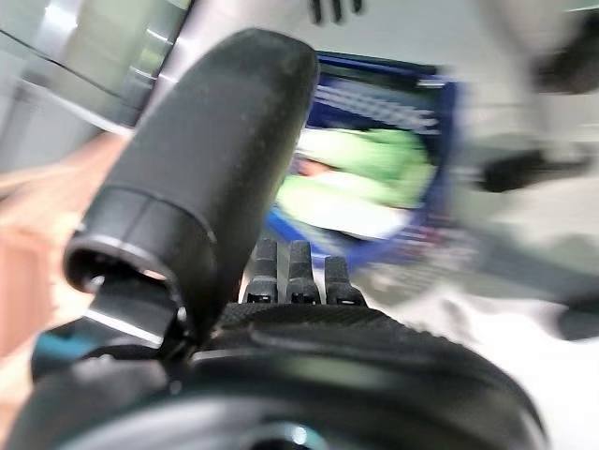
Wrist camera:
The actual distance between the spot at pixel column 326, row 57 and the spot at pixel column 425, row 221 is close to 14 inches.
The actual distance between the spot at pixel column 411, row 225 and the spot at pixel column 21, row 373 is close to 22 inches.
The spot at pixel column 21, row 373 and the spot at pixel column 326, row 57 differ in depth, and the closer of them is the spot at pixel column 21, row 373.
The distance between the lens and the spot at pixel column 411, row 225 is 15 inches.
Seen from the camera, the spot at pixel column 425, row 221 lies at a depth of 15 inches.
Looking through the camera, the spot at pixel column 517, row 367 is about 19 inches away.
